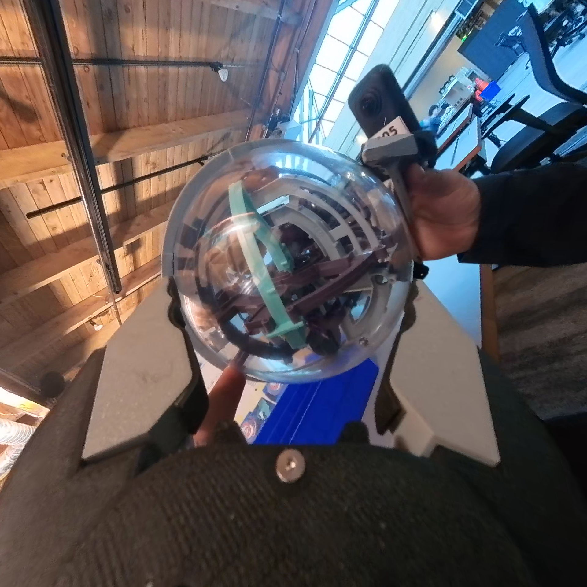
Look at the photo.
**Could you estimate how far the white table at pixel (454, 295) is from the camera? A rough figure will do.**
47 cm

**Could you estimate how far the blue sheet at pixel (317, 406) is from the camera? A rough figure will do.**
42 cm

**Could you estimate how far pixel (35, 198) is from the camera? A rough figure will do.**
236 cm

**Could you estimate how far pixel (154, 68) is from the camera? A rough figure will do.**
244 cm

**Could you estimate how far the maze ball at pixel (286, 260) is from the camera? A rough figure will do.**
12 cm

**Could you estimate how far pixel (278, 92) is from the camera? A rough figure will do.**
395 cm

